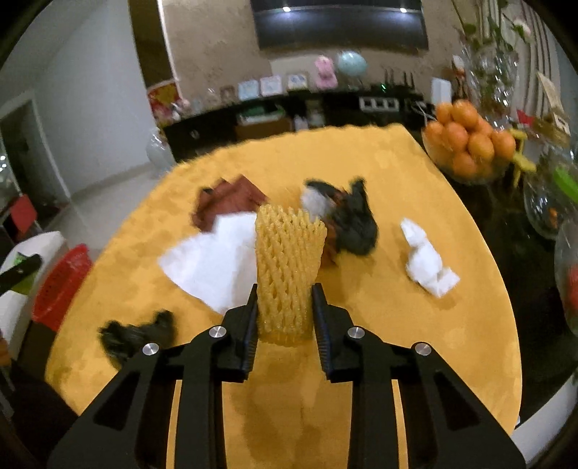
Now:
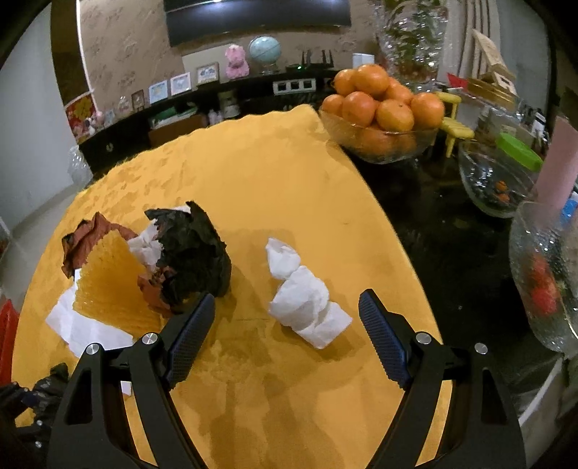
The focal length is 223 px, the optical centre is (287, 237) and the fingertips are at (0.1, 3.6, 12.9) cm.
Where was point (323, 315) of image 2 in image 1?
[440, 275]
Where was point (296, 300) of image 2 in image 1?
[423, 262]
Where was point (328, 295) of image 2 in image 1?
[441, 264]
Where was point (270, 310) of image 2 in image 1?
[407, 265]
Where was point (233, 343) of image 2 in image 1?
[375, 290]
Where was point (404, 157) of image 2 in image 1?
[484, 182]
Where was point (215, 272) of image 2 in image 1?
[370, 235]
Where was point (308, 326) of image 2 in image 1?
[431, 281]
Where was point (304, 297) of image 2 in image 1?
[428, 261]
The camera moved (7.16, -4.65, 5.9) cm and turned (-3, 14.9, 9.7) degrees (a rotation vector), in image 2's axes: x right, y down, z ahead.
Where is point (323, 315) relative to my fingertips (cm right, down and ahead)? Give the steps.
Match in image 1: (440, 275)
Lens distortion: noticeable, but triangulation still works here
Corrected for the turn = (440, 275) rotated by (3, -14.9, -9.7) degrees = (369, 241)
Shift in y = 241 - 315 = -74 px
Pixels from centre = 241 - 237 = 4 px
Depth = (focal length * move down - pixels from centre * move ahead) / shift = (223 * (-4.65) - 4 * 5.9) / (-74) = (-1036.95 - 23.6) / (-74) = -1060.55 / (-74) = 14.3 cm
Right of the camera: about 2.4 cm
Down from the camera: about 5.3 cm
From the fingertips = (right, down, depth) - fingertips = (2.4, 5.3, 14.3) - (0.1, 3.6, 12.9) = (2.3, 1.7, 1.4) cm
Between the fingers? no
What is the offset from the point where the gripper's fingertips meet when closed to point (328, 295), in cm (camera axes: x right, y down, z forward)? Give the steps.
Match in image 1: (441, 264)
Lens distortion: noticeable, but triangulation still works here
Corrected for the turn = (441, 264) rotated by (3, -14.9, -9.7) degrees = (368, 231)
Shift in y = 231 - 295 = -64 px
Pixels from centre = 231 - 237 = -6 px
Depth = (focal length * move down - pixels from centre * move ahead) / shift = (223 * (-4.65) - (-6) * 5.9) / (-64) = (-1036.95 - (-35.4)) / (-64) = -1001.55 / (-64) = 15.6 cm
Right of the camera = (x - centre x) * depth / focal length = (328 - 287) * 15.6 / 223 = 2.9 cm
Down from the camera = (y - centre y) * depth / focal length = (295 - 237) * 15.6 / 223 = 4.1 cm
From the fingertips = (right, down, depth) - fingertips = (2.9, 4.1, 15.6) - (0.1, 3.6, 12.9) = (2.8, 0.5, 2.7) cm
Between the fingers? no
